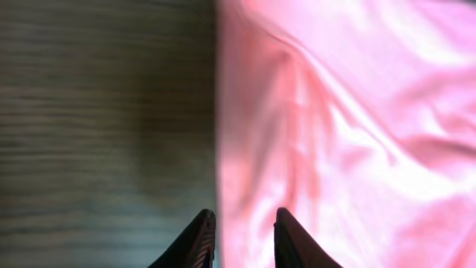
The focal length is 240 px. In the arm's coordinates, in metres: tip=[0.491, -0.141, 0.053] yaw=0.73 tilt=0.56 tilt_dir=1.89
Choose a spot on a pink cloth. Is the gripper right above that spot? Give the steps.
Pink cloth: at (347, 71)
Going straight down, the gripper lands at: (216, 192)
Error right in the picture ≈ 0.093 m
Error up in the picture ≈ 0.083 m
Picture right, in the arm's axes = (cos(yaw), sin(yaw)) = (cos(0.73), sin(0.73)) = (0.745, 0.667)
Picture up, in the arm's axes = (-sin(yaw), cos(yaw)) = (-0.667, 0.745)
Move = error right × picture right + error up × picture up = 0.093 × (0.745, 0.667) + 0.083 × (-0.667, 0.745) = (0.014, 0.124) m
Goal = tip + move = (0.491, -0.141) + (0.014, 0.124) = (0.505, -0.017) m
Length of the move = √(0.014² + 0.124²) = 0.125 m
Lined up (within 0.02 m)? 0.125 ≥ 0.02, so no
